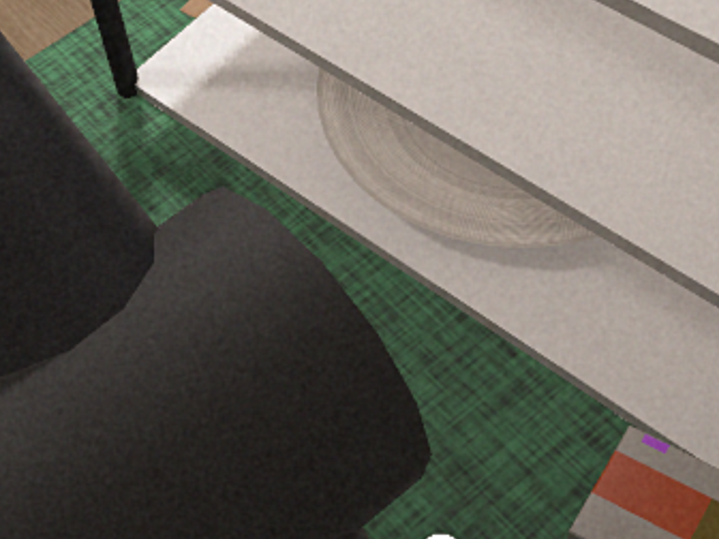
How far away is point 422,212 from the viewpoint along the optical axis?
0.885 m

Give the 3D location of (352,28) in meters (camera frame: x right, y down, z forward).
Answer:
(-0.005, -0.133, 0.787)

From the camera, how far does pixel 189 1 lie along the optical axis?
1035 mm

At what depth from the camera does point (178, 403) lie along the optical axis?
1.176 feet

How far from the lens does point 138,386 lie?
1.175 feet

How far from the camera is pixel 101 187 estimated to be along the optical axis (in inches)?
15.33

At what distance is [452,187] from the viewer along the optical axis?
2.970 ft

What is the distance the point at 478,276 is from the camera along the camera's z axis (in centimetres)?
87.6

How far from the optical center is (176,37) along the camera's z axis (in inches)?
39.42

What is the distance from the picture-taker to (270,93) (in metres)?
0.967
